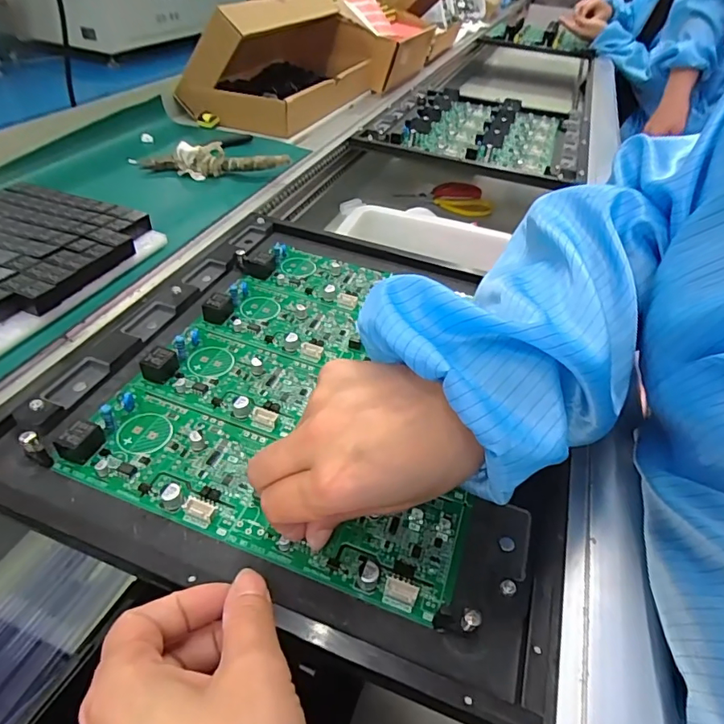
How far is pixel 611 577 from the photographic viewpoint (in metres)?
0.249

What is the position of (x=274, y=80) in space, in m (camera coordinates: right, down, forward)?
(-0.136, -0.437, 0.772)

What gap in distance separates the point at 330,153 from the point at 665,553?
1.902 feet

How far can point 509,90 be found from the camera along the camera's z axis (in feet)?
4.945

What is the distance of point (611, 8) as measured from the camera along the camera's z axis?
1.189 meters

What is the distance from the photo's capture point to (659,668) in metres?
0.222

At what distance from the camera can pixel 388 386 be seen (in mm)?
223

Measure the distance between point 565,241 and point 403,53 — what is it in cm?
70.3

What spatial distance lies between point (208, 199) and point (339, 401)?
370 mm

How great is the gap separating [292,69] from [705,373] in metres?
0.768

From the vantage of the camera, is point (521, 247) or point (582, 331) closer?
point (582, 331)

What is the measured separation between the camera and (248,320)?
1.250 feet

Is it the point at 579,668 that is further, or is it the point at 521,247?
the point at 521,247

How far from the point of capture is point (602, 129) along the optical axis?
1.180 metres

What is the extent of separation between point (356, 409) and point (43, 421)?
194 millimetres

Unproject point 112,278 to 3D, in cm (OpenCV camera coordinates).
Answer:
(-19.2, -6.4, 38.1)

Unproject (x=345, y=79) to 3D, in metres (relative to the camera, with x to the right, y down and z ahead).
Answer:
(-0.024, -0.419, 0.735)

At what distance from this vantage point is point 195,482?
277mm

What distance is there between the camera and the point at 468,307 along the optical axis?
0.731 feet

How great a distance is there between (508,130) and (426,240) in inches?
12.12

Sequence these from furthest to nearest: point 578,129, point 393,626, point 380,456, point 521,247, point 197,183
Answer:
point 578,129 > point 197,183 > point 521,247 > point 393,626 > point 380,456

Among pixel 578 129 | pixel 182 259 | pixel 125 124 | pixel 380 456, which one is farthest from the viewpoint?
pixel 578 129

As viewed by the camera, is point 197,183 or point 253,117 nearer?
point 197,183
